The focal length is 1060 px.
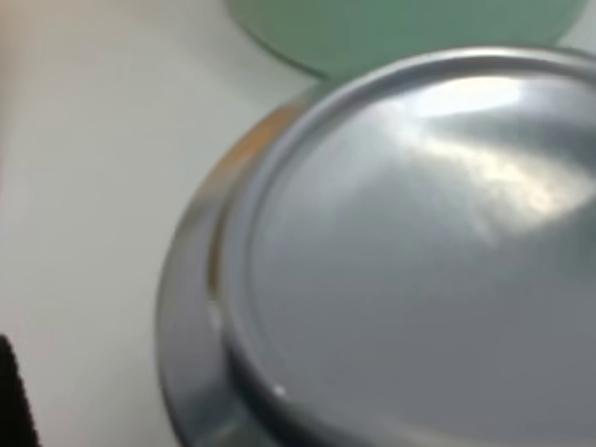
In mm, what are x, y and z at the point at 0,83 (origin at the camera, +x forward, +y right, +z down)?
(271, -73, -35)

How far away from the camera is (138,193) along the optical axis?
0.242 m

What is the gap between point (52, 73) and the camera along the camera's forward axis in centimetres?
27.2

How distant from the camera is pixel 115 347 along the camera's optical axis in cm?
21.7

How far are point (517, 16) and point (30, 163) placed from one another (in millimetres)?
116

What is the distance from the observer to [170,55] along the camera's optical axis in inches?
10.68

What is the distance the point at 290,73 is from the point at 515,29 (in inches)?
2.25

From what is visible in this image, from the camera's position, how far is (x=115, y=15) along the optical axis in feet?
0.933

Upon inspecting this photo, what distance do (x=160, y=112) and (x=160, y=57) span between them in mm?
20

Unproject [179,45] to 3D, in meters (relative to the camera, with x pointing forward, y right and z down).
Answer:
(0.274, -0.030, -0.046)

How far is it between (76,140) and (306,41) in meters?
0.059

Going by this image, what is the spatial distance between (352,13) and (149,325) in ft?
0.263

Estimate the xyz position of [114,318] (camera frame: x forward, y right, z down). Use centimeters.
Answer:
(22.1, -3.7, 1.9)

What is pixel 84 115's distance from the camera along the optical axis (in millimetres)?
261

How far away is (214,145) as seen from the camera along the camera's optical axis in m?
0.250

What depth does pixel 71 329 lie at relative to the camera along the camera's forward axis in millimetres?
220

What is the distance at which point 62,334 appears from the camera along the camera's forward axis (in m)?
0.219
